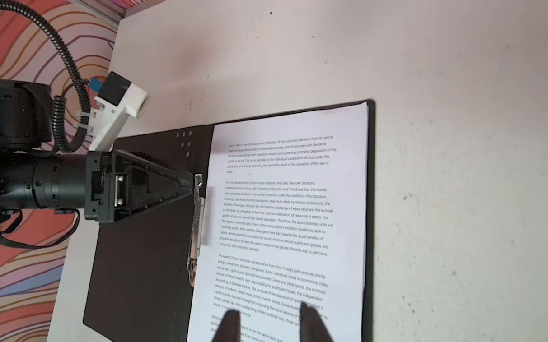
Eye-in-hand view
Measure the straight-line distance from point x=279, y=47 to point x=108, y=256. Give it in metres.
0.423 metres or so.

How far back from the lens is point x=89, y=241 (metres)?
Roughly 0.561 metres.

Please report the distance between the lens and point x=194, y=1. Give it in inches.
Looks like 19.8 inches.

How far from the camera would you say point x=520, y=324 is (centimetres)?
That's 21.7 centimetres.

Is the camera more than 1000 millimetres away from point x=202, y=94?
No.

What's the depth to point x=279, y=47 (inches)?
I'd say 14.9 inches.

